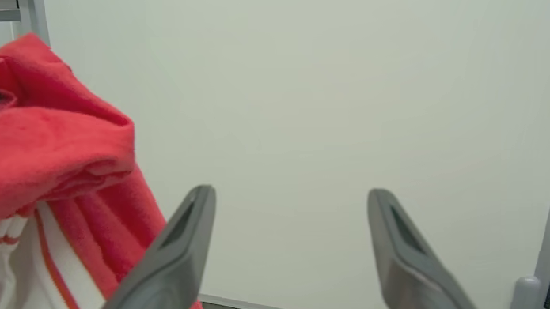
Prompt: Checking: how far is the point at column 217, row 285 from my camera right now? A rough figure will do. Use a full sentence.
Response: From where the picture was taken, the point at column 217, row 285 is about 853 millimetres away.

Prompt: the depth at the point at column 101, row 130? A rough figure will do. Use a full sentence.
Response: The depth of the point at column 101, row 130 is 134 millimetres.

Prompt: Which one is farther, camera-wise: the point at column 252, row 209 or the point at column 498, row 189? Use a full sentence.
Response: For the point at column 252, row 209 versus the point at column 498, row 189, the deeper object is the point at column 252, row 209.

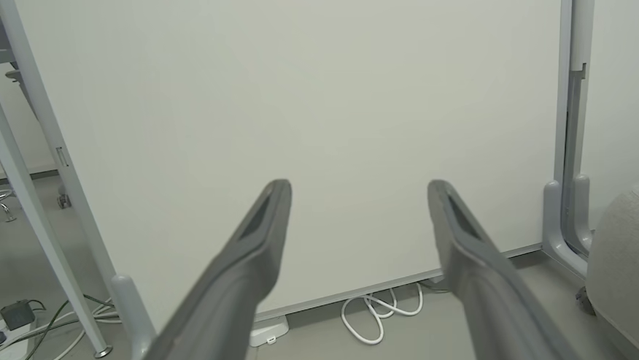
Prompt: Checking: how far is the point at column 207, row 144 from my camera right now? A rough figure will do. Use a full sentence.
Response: From where the picture was taken, the point at column 207, row 144 is about 690 millimetres away.

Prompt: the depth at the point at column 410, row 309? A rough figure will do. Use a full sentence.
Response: The depth of the point at column 410, row 309 is 840 millimetres.

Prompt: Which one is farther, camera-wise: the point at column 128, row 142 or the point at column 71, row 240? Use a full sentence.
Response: For the point at column 128, row 142 versus the point at column 71, row 240, the deeper object is the point at column 71, row 240.

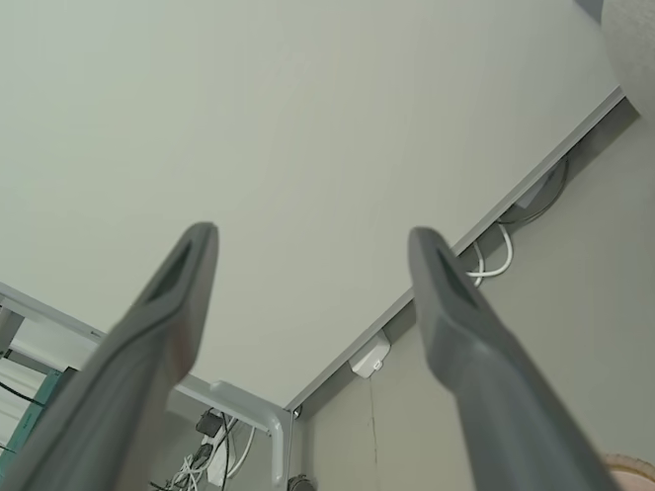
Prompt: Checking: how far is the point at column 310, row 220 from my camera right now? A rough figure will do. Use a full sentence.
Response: From where the picture was taken, the point at column 310, row 220 is about 820 millimetres away.

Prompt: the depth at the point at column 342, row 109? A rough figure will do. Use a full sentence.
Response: The depth of the point at column 342, row 109 is 712 millimetres.

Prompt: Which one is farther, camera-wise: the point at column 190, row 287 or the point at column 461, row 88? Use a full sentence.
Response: For the point at column 190, row 287 versus the point at column 461, row 88, the deeper object is the point at column 461, row 88.

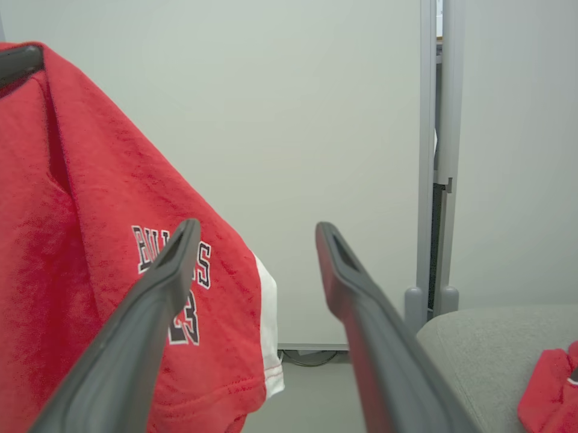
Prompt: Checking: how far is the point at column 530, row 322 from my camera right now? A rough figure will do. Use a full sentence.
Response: From where the picture was taken, the point at column 530, row 322 is about 415 millimetres away.

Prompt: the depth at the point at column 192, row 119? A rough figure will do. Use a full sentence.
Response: The depth of the point at column 192, row 119 is 660 millimetres.

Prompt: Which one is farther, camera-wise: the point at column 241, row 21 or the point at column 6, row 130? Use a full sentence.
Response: For the point at column 241, row 21 versus the point at column 6, row 130, the deeper object is the point at column 241, row 21.

